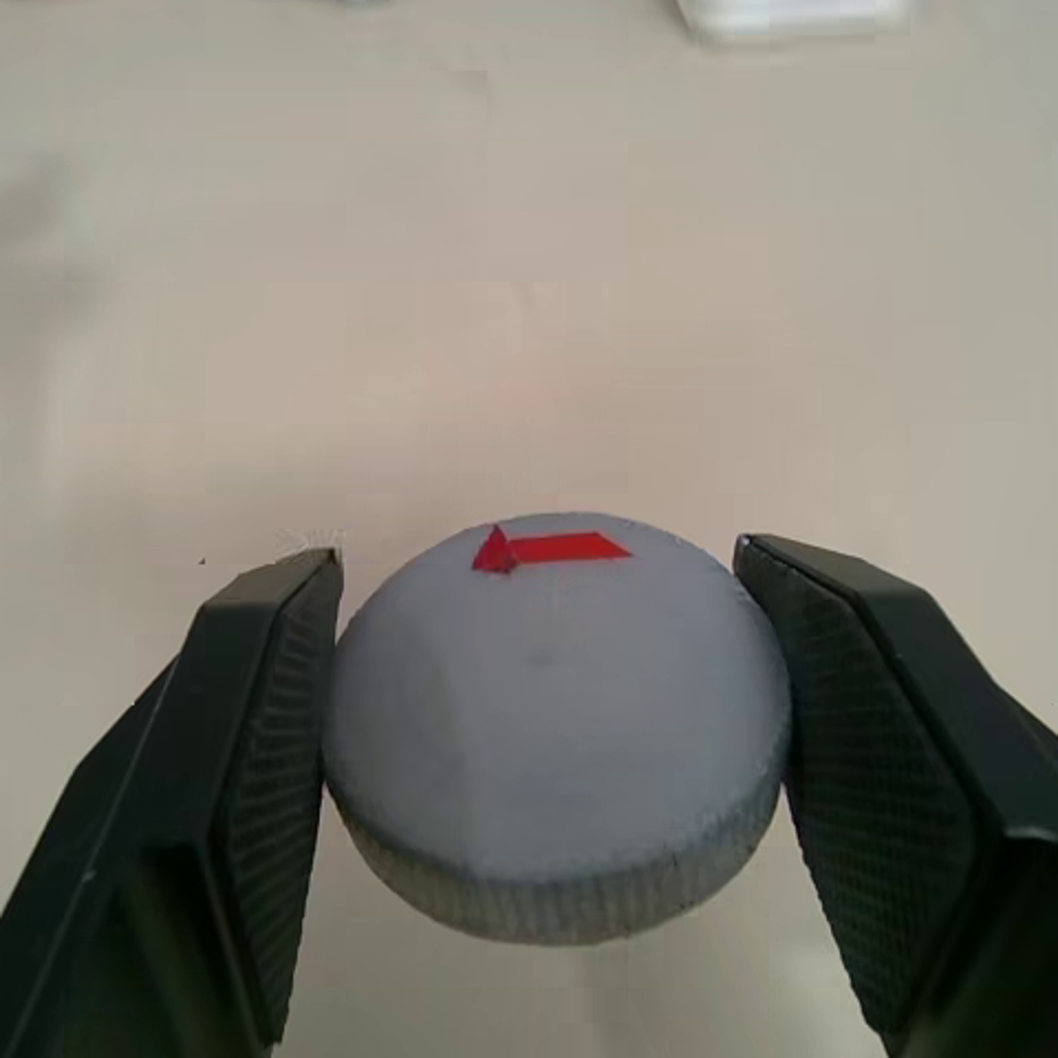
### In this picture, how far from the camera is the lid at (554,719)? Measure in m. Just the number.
0.077

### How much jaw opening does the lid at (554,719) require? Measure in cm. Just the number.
4.4

